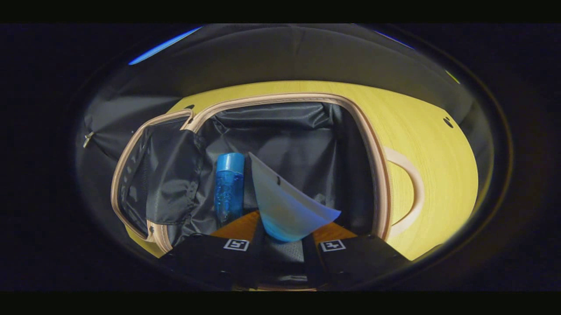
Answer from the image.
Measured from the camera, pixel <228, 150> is 19.9 cm away.
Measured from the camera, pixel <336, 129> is 18.7 cm away.
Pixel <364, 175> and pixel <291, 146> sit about 11.4 cm from each other.
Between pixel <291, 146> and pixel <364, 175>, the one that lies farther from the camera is pixel <291, 146>.
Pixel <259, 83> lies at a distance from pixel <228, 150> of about 28.8 cm.
